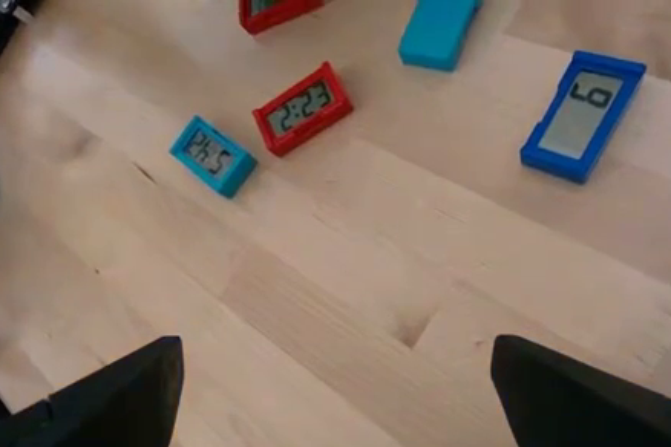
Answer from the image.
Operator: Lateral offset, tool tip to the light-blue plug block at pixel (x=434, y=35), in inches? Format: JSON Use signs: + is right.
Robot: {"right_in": 2.8}
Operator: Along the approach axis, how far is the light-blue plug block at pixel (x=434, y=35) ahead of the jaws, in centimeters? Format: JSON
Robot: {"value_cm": 23.4}
